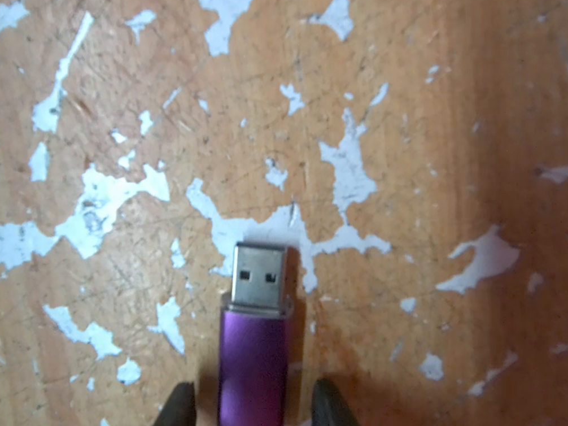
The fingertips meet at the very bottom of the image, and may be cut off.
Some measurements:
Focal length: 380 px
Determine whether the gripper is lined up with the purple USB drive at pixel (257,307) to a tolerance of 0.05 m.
yes
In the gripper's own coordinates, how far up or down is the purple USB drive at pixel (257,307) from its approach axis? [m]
up: 0.023 m
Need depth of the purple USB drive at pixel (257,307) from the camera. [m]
roughly 0.092 m
